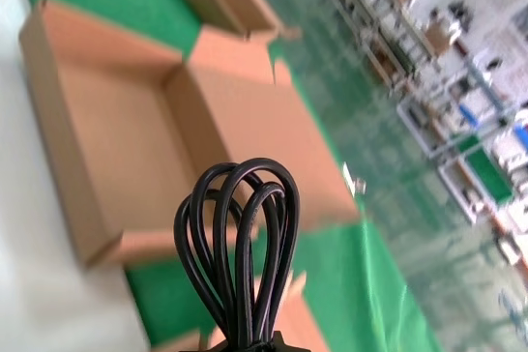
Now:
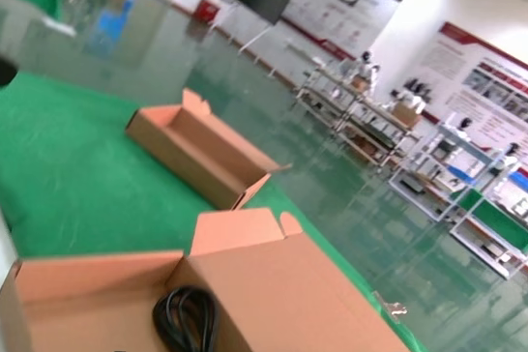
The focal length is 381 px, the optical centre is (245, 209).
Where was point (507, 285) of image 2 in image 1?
[470, 230]
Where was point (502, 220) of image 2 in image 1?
[489, 170]
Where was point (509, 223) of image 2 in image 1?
[494, 175]
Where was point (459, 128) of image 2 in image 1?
[487, 67]
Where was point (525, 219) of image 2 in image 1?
[512, 174]
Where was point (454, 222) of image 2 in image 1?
[444, 161]
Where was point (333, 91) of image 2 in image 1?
out of view
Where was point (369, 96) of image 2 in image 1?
[408, 9]
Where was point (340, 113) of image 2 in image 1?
[371, 21]
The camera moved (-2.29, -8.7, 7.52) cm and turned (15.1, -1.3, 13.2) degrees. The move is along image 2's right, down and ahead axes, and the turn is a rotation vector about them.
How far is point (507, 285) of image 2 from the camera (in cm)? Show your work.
Match in image 1: (470, 230)
Lens distortion: small
Corrected for the turn = (470, 230) rotated by (-15.1, 1.3, -13.2) degrees = (500, 278)
Disparity in x = 500 - 507 = -7 px, too small to triangulate
Estimated depth: about 420.0 cm
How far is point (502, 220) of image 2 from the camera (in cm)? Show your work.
Match in image 1: (489, 170)
Lens distortion: small
Corrected for the turn = (489, 170) rotated by (-15.1, 1.3, -13.2) degrees = (494, 214)
Disparity in x = 494 - 502 = -8 px, too small to triangulate
Estimated depth: about 429.0 cm
